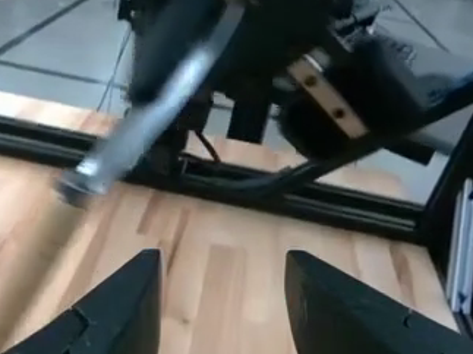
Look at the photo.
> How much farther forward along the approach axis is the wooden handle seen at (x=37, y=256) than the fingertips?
about 34 centimetres
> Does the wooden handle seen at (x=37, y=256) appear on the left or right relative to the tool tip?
left
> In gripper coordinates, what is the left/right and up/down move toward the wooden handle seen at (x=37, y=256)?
left by 16 centimetres, down by 18 centimetres
